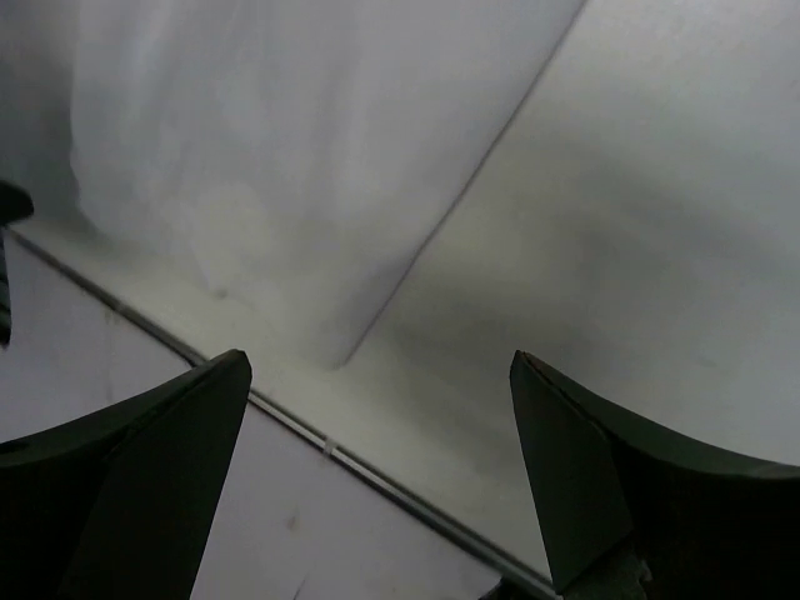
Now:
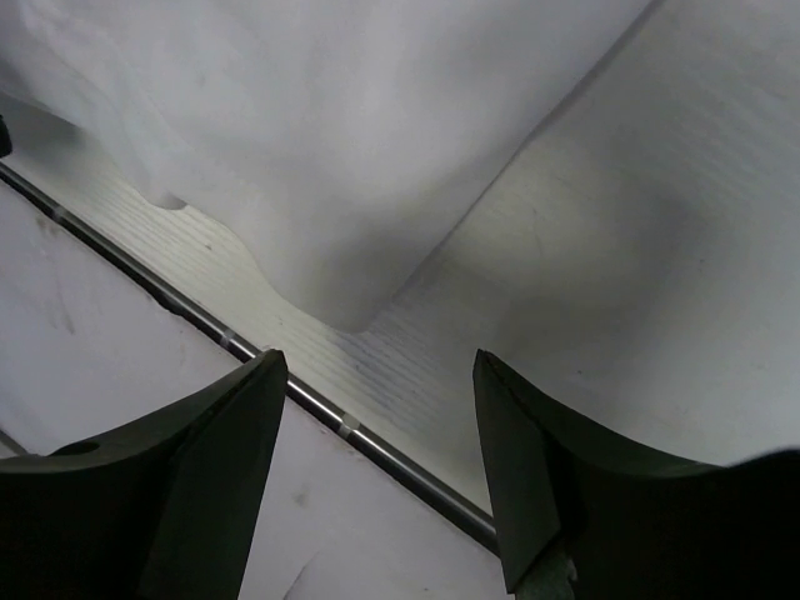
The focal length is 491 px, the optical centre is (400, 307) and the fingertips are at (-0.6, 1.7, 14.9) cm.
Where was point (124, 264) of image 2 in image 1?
[165, 341]
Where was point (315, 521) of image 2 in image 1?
[305, 543]
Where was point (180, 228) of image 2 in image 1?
[215, 313]
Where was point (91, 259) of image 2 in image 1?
[143, 339]
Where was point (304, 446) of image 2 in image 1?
[294, 471]
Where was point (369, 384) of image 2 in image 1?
[350, 411]
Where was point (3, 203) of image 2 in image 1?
[79, 303]
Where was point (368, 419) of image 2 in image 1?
[347, 441]
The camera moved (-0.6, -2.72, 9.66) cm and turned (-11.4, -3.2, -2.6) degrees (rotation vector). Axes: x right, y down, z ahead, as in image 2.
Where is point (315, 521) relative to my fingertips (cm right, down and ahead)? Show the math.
Same point in image 1: (305, 543)
Lens distortion: small
Without the rotation = (305, 543) rotated by (11.4, 3.2, 2.6) degrees = (331, 427)
Shift in y = 427 - 521 = -94 px
Pixels from centre = 427 - 307 = 120 px
Depth = (focal length · move down - pixels from centre · move ahead) / shift = (491 · (-2.72) - 120 · 9.66) / (-94) = (-1335.52 - 1159.2) / (-94) = -2494.72 / (-94) = 26.5 cm
Right of the camera = (x - centre x) · depth / focal length = (315 - 400) · 26.5 / 491 = -4.6 cm
Down from the camera = (y - centre y) · depth / focal length = (521 - 307) · 26.5 / 491 = 11.5 cm
Offset = (right, down, depth) - fingertips = (-4.6, 11.5, 26.5) - (-0.6, 1.7, 14.9) = (-4.0, 9.8, 11.6) cm
Would the fingertips close on that exact spot? no
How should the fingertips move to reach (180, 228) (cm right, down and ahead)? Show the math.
Same point in image 1: (215, 313)
Lens distortion: small
Without the rotation = (215, 313) rotated by (11.4, 3.2, 2.6) degrees = (245, 207)
Shift in x = 245 - 180 = 65 px
Pixels from centre = 245 - 400 = -155 px
Depth = (focal length · move right - pixels from centre · move ahead) / shift = (491 · (-0.6) - (-155) · 9.66) / 65 = (-294.6 - (-1497.3)) / 65 = 1202.7 / 65 = 18.5 cm
Right of the camera = (x - centre x) · depth / focal length = (180 - 400) · 18.5 / 491 = -8.3 cm
Down from the camera = (y - centre y) · depth / focal length = (228 - 307) · 18.5 / 491 = -3.0 cm
Offset = (right, down, depth) - fingertips = (-8.3, -3.0, 18.5) - (-0.6, 1.7, 14.9) = (-7.7, -4.7, 3.6) cm
Would the fingertips close on that exact spot? no
